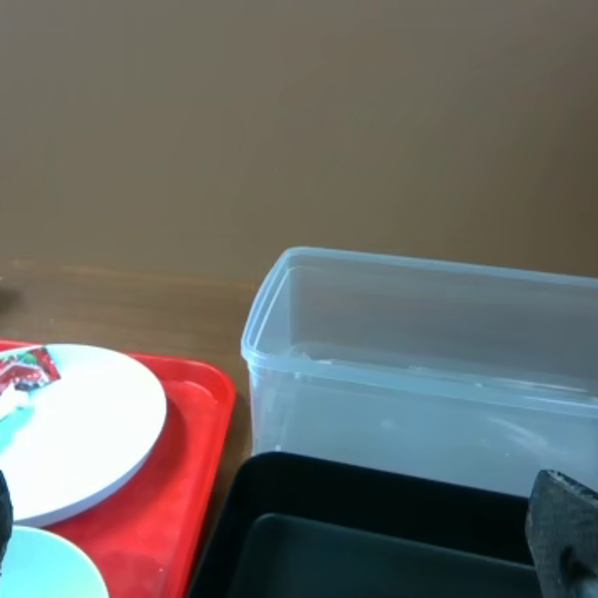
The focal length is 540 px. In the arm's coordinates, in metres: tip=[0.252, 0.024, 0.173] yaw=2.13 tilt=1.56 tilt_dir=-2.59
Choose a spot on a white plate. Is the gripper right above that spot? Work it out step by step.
White plate: at (68, 447)
Going straight down, the gripper lands: below the picture
Offset right in the picture ~ -0.127 m
Offset up in the picture ~ 0.215 m
Picture right, in the arm's axes = (cos(yaw), sin(yaw)) = (cos(2.13), sin(2.13)) = (-0.531, 0.848)
Picture up, in the arm's axes = (-sin(yaw), cos(yaw)) = (-0.848, -0.531)
Move = offset right * picture right + offset up * picture up = -0.127 * (-0.531, 0.848) + 0.215 * (-0.848, -0.531) = (-0.115, -0.222) m
New position = tip + move = (0.252, 0.024) + (-0.115, -0.222) = (0.137, -0.198) m
Distance to move = sqrt((-0.115)**2 + (-0.222)**2) = 0.250 m
Lined up (within 0.02 m)? 0.250 >= 0.02, so no
